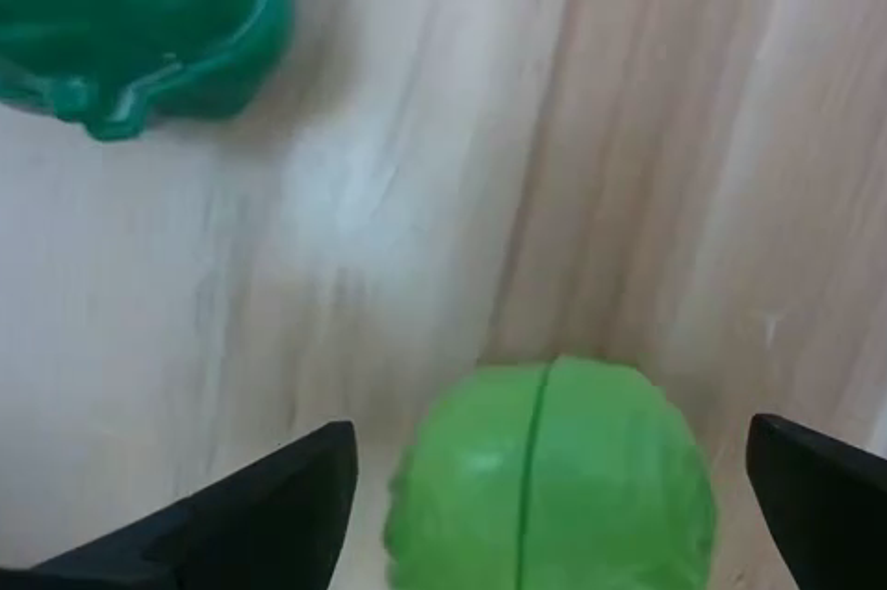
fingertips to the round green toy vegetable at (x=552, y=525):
1.0 inches
